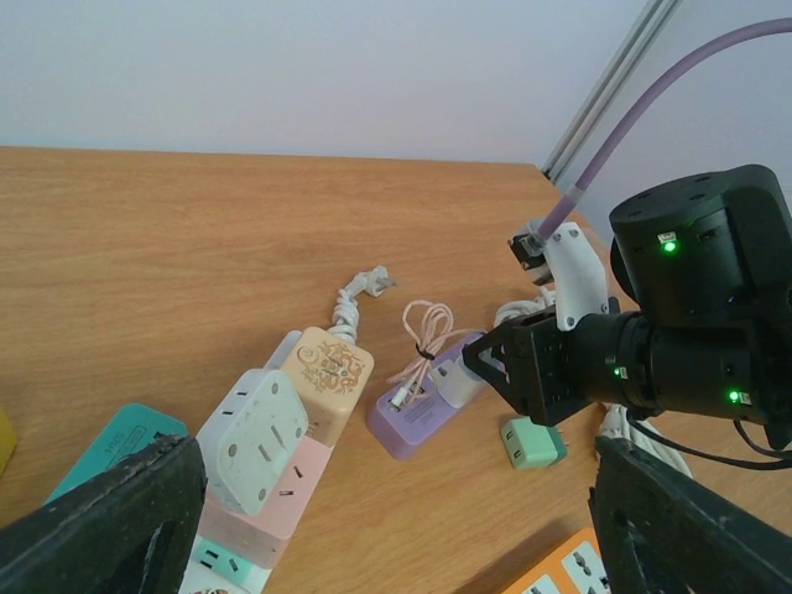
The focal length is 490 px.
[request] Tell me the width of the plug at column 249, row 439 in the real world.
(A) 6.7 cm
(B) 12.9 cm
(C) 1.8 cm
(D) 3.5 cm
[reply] A
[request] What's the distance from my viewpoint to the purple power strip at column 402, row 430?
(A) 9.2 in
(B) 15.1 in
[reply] B
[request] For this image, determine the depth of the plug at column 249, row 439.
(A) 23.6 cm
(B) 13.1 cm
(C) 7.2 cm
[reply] A
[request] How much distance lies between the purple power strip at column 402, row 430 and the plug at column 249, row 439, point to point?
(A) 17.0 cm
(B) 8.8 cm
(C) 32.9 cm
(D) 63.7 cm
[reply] A
